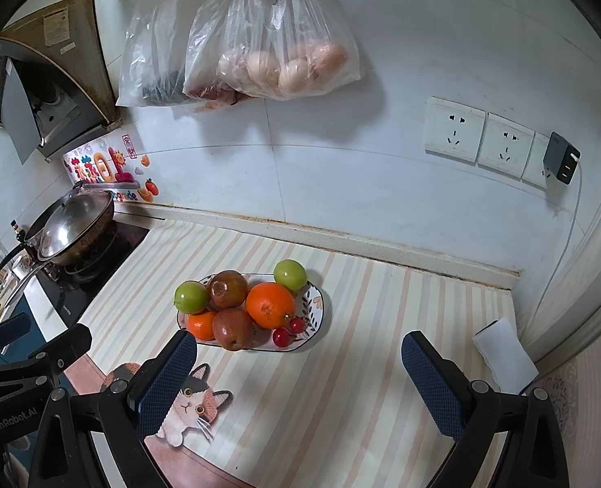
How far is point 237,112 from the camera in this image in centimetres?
41.2

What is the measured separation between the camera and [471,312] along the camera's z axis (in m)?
0.396

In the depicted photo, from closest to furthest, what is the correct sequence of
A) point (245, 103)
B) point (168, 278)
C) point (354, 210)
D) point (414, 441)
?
point (414, 441) → point (245, 103) → point (354, 210) → point (168, 278)

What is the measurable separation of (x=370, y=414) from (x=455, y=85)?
0.489 meters

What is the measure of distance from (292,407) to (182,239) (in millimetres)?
514

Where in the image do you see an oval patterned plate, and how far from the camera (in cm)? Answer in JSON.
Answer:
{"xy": [318, 306], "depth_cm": 42.4}

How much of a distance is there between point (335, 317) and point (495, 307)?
34.5 cm

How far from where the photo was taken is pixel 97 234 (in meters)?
0.523

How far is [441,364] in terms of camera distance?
0.257 ft

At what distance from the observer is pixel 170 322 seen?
44.6 centimetres

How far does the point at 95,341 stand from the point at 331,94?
27.50 inches

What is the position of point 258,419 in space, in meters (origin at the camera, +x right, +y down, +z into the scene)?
(-0.062, 0.260, 0.307)

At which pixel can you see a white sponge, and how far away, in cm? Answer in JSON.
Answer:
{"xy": [503, 360], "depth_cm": 29.8}

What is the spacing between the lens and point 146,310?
471 millimetres

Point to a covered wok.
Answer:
(76, 228)

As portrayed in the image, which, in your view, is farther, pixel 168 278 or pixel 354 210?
pixel 168 278

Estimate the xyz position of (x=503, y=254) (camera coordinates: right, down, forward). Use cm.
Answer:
(41.0, 1.2, 38.6)

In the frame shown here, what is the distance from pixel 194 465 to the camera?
243mm

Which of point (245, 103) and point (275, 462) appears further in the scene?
point (245, 103)

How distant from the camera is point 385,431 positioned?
0.274m
